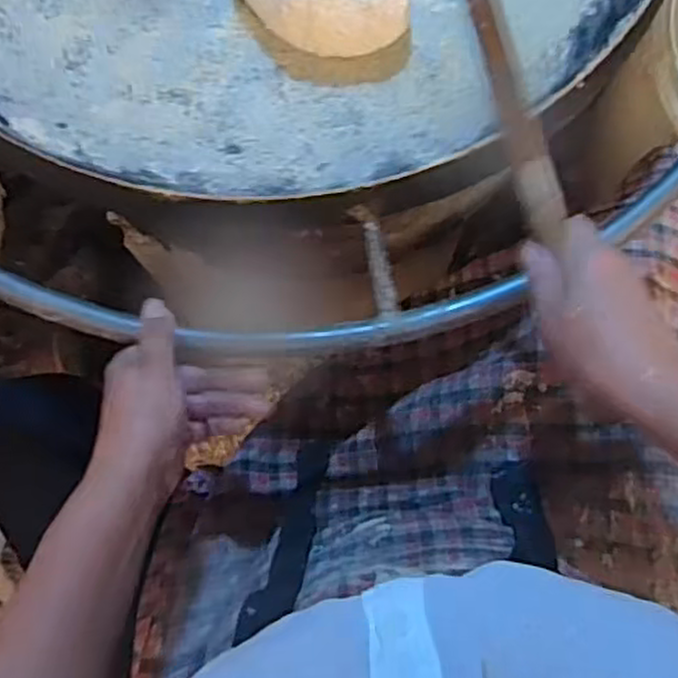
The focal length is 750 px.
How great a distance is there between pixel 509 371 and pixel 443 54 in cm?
24.4

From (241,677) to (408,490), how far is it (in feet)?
0.991

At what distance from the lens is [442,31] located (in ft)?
1.619

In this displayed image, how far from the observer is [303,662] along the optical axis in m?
0.294

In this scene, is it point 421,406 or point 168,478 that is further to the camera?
point 421,406

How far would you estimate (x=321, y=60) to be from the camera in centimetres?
49.2

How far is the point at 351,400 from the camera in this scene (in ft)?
2.266

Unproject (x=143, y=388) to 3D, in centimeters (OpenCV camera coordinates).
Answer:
(-11.5, 2.9, 45.1)

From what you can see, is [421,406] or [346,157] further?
[421,406]

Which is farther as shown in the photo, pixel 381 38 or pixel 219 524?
pixel 219 524

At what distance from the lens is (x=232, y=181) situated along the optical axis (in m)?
0.486

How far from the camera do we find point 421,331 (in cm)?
49.4

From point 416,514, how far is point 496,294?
154 millimetres

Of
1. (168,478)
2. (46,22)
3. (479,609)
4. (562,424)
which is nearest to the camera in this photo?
(479,609)

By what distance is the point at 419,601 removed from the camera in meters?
0.315

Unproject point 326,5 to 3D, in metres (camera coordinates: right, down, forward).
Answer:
(-0.008, -0.206, 0.453)

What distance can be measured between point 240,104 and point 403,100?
108mm

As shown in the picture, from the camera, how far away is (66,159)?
49.3 centimetres

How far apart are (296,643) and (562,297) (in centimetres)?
23.8

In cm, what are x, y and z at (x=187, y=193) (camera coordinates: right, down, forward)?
(-9.8, -9.5, 48.8)

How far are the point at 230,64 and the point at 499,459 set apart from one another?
1.155 feet

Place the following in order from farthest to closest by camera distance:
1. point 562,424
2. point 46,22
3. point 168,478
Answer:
point 562,424 → point 46,22 → point 168,478

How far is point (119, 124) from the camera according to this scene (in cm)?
49.0
